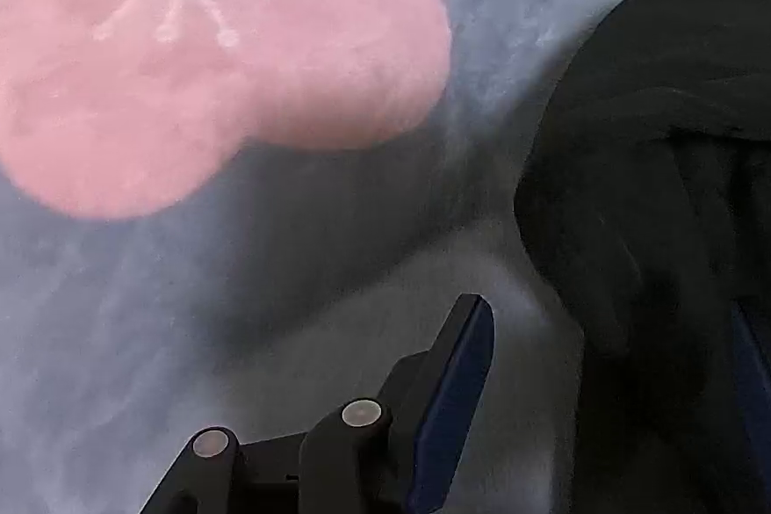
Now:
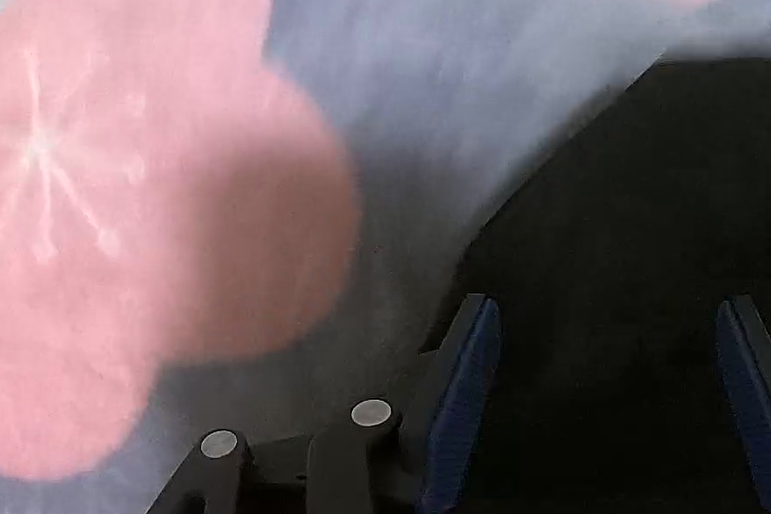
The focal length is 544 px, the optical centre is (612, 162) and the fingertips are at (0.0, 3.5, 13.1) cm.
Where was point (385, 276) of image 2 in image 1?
[458, 121]
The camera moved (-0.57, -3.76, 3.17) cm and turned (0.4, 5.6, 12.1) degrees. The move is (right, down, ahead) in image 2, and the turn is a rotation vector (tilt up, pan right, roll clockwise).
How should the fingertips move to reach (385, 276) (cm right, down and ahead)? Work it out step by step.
In image 1: (458, 121)
Lens distortion: too large to triangulate
Depth ≈ 16.0 cm
Right of the camera ≈ -7.2 cm
Down from the camera ≈ 3.6 cm
From the fingertips = (right, down, depth) − fingertips = (-7.2, 3.6, 16.0) − (0.0, 3.5, 13.1) = (-7.2, 0.1, 2.9) cm
Between the fingers? no
